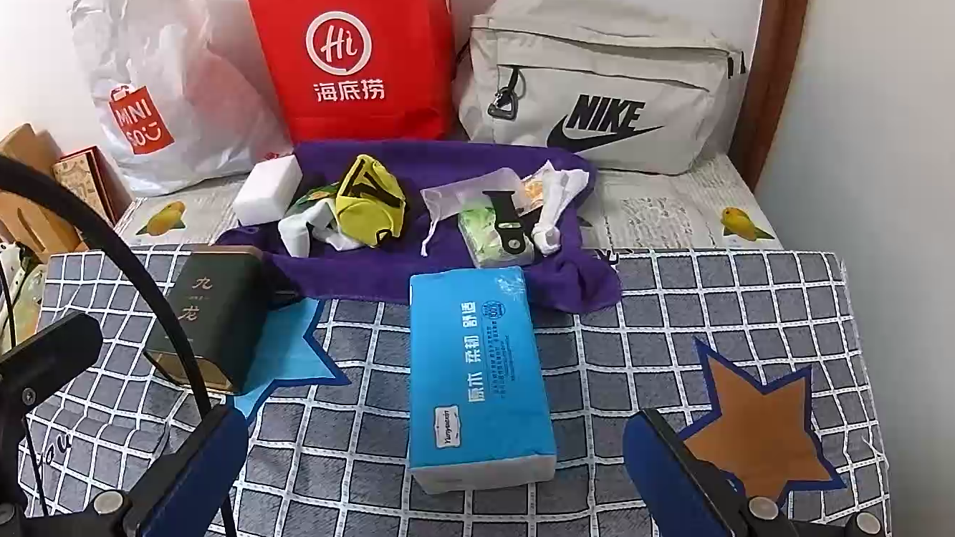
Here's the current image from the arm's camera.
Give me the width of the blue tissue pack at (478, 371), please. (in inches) 3.3 inches
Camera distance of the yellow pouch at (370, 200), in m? 0.419 metres
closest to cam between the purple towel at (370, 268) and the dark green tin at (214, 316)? the dark green tin
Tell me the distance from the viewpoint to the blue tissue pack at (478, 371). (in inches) 11.0 inches
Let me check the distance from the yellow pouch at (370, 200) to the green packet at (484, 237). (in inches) 4.5 inches
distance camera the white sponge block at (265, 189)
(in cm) 41.3 centimetres
